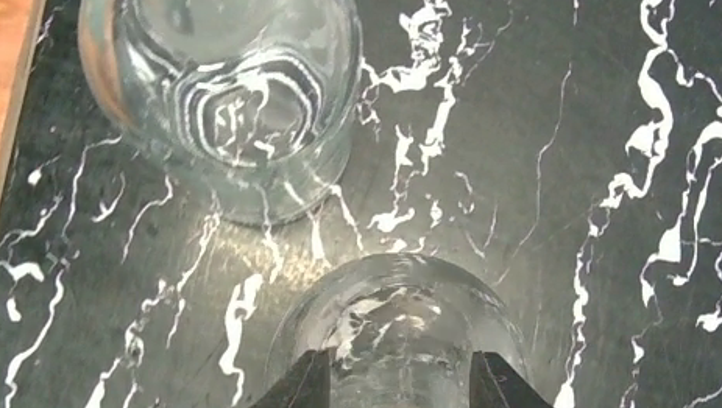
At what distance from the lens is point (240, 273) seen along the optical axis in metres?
0.35

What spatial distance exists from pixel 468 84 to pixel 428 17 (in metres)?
0.04

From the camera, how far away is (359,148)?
368mm

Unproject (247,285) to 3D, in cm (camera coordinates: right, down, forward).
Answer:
(-5.8, 4.3, 35.4)

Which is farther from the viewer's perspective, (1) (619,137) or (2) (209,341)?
(1) (619,137)

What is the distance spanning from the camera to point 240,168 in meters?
0.24

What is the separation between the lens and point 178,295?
0.35 meters

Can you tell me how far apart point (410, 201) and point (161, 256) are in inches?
5.22

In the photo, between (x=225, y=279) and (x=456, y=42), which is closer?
(x=225, y=279)

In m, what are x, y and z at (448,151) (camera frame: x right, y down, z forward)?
(0.048, -0.028, 0.370)

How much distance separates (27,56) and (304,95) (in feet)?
0.68

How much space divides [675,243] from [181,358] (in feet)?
0.91

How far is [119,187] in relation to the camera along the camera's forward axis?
1.179 ft

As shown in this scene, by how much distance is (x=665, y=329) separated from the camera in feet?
1.18

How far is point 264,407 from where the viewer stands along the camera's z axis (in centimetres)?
10.5

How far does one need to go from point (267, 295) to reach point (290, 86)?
163mm

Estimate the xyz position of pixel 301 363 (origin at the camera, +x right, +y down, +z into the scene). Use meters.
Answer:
(-0.011, 0.031, 0.130)

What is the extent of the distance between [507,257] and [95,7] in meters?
0.23

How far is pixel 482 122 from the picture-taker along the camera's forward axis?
1.224 feet

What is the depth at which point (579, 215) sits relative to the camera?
0.37 metres

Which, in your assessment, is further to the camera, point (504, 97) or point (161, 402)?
point (504, 97)
